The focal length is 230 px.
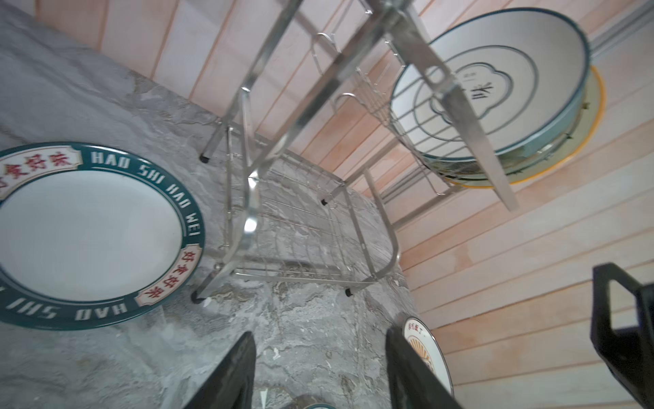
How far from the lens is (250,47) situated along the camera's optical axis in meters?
0.417

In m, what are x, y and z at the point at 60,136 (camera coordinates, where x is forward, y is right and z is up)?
(0.274, -0.313, 0.082)

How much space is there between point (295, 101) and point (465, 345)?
0.745m

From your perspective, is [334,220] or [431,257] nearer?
[334,220]

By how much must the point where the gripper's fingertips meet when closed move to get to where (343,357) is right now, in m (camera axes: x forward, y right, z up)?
(0.302, 0.038, -0.190)

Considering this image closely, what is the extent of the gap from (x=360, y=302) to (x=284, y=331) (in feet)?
0.699

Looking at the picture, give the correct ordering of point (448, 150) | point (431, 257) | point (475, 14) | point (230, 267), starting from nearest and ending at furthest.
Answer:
point (230, 267)
point (448, 150)
point (475, 14)
point (431, 257)

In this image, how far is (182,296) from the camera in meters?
0.278

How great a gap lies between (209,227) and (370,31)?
1.021 ft

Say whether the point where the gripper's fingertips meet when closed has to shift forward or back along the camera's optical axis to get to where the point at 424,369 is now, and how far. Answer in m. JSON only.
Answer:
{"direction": "back", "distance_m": 0.025}

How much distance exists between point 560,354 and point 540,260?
0.194 metres

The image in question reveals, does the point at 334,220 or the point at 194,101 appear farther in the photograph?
the point at 334,220

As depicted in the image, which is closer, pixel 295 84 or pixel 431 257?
pixel 295 84

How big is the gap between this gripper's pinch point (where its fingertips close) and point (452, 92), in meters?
0.136

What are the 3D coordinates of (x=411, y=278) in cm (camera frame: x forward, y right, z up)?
(76.6, 30.2, -21.7)

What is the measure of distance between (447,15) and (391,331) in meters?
0.607

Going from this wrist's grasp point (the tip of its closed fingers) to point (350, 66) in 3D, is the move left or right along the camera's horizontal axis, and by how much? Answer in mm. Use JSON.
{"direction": "right", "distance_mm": 21}

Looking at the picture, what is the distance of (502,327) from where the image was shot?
1.931 feet

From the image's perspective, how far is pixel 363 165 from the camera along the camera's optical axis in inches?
20.72

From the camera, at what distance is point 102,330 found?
218 millimetres

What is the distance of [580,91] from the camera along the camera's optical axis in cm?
21.8

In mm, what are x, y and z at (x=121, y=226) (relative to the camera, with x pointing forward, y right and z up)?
(269, -235, -19)

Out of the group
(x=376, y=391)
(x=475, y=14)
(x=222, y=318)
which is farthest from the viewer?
(x=475, y=14)

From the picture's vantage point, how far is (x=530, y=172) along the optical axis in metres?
0.286

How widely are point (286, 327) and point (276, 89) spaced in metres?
0.430

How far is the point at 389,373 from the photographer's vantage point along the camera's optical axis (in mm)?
88

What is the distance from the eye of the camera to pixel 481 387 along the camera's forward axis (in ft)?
1.930
